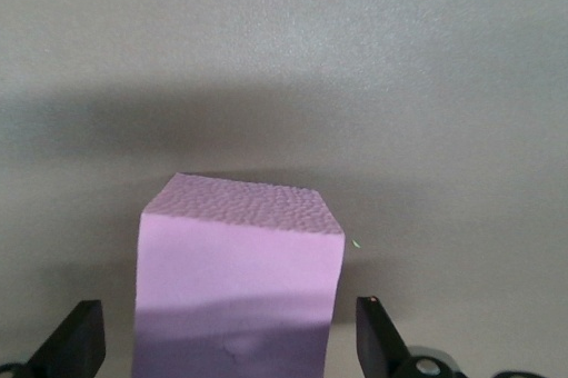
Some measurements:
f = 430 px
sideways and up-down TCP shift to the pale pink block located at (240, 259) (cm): right by 1; up by 3
